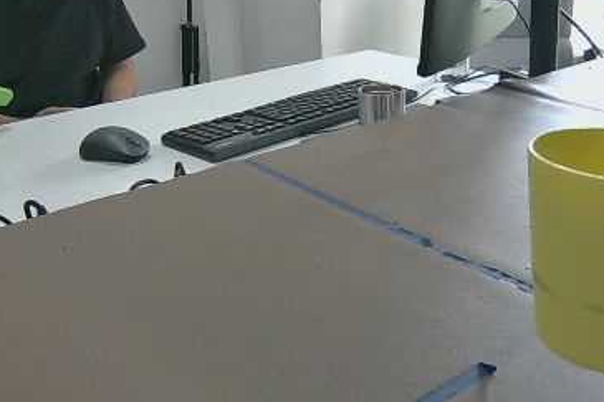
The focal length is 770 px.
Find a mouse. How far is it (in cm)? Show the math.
Position in the image: (108, 144)
Edge pixels: (80, 144), (149, 144)
Apparent span = 149 - 80 = 69 px
Actual span ≈ 9.8 cm
Distance from the camera = focal length × actual span / apparent span = 770 × 9.8 / 69 = 109.4 cm
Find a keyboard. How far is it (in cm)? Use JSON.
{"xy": [295, 116], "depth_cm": 120.4}
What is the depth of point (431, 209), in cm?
65.4
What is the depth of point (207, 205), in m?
0.679
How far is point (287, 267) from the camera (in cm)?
56.2
